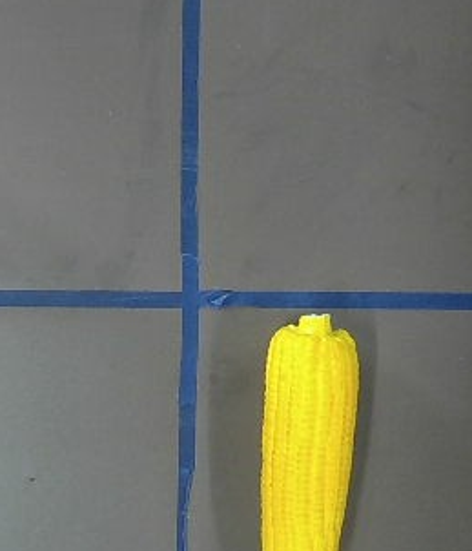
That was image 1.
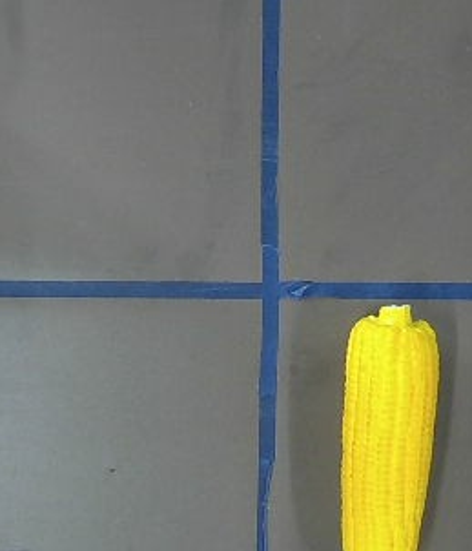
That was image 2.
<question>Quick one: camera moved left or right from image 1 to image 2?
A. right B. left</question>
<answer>B</answer>
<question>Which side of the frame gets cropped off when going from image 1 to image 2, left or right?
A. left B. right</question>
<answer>B</answer>
